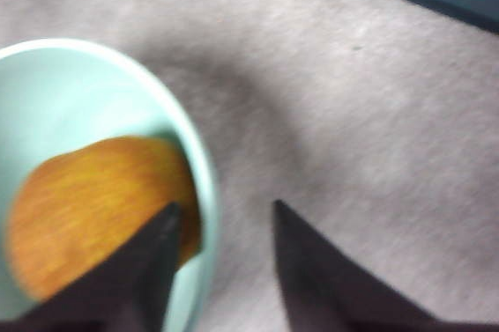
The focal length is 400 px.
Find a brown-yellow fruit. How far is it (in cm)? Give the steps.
Location: (86, 200)
Edges: (6, 237), (193, 188)
Apparent size = √((193 − 6)² + (237 − 188)²) = 193 px
True size ≈ 6.4 cm
Distance = focal length × true size / apparent size = 400 × 6.4 / 193 = 13.3 cm
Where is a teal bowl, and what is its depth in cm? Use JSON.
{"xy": [35, 100], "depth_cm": 15.0}
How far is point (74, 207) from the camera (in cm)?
12.7
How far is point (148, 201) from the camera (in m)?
0.127
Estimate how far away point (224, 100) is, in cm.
16.9
